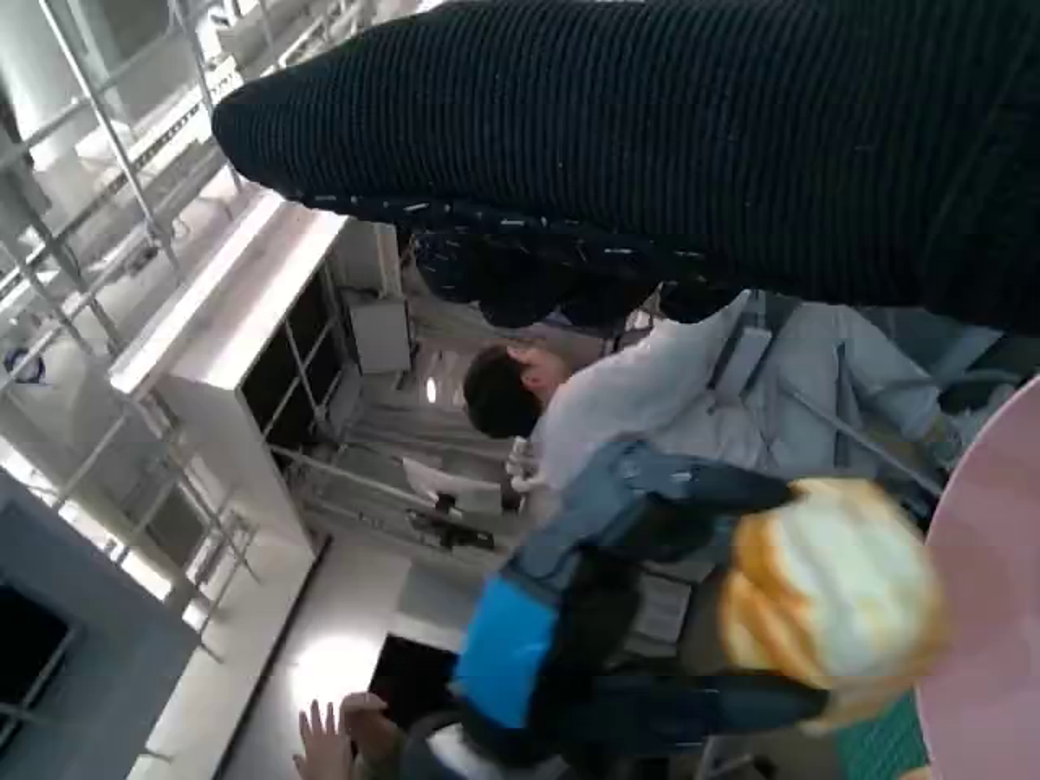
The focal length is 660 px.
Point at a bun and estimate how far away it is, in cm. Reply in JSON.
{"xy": [832, 597], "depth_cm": 17.1}
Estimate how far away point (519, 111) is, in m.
0.12
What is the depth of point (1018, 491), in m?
0.27
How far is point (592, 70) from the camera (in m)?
0.11
